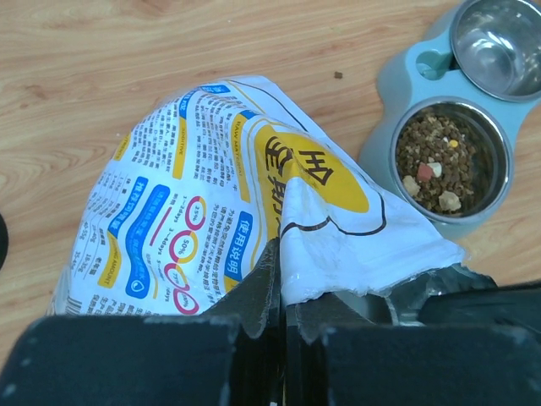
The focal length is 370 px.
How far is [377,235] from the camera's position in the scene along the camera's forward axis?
0.467ft

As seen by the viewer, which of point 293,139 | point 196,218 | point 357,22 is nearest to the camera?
point 293,139

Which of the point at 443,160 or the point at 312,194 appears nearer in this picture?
the point at 312,194

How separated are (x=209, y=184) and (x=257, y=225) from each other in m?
0.037

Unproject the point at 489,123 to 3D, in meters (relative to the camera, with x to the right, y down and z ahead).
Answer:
(0.227, -0.082, 0.368)

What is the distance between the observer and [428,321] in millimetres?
182

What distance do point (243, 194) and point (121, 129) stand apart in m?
0.281

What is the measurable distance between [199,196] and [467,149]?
31.0 centimetres

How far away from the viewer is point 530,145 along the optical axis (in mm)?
426

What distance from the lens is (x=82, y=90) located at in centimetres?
40.4

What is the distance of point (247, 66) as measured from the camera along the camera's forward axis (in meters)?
0.419

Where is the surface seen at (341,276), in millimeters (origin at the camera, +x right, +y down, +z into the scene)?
(22, 23, 113)

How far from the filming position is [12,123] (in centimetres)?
39.4

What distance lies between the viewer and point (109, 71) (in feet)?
1.342

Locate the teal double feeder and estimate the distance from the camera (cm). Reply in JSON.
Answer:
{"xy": [395, 94], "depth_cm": 39.7}

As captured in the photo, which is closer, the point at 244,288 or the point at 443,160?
the point at 244,288

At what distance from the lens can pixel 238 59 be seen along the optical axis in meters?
0.420

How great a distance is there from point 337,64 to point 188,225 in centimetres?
32.2
